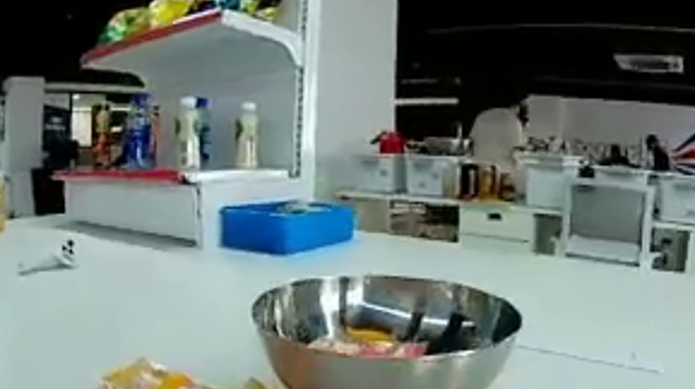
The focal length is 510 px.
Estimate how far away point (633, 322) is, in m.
0.635
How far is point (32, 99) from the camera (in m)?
5.748
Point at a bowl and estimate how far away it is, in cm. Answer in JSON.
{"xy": [467, 325], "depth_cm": 41.4}
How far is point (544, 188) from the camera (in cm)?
235.2
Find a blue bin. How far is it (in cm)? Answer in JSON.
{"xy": [275, 229], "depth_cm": 102.2}
